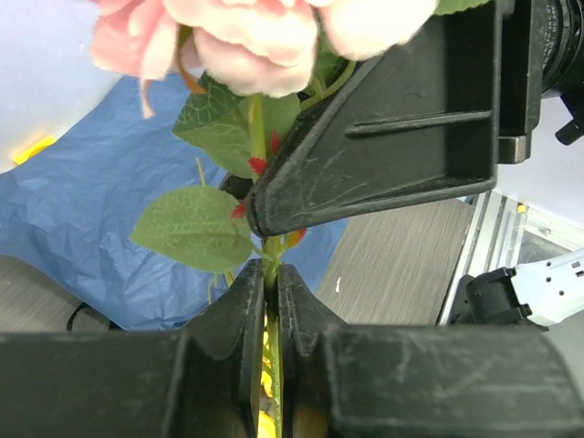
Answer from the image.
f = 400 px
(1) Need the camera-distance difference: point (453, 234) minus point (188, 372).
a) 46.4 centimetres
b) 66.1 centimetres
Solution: b
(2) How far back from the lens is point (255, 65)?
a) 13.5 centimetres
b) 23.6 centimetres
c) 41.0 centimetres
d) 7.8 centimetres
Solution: d
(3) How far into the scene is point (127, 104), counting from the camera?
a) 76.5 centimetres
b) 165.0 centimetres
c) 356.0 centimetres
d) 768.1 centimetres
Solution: a
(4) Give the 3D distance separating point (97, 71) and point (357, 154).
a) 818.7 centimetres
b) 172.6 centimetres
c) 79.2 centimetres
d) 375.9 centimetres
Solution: c
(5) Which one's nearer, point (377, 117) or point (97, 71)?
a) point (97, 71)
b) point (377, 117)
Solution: b
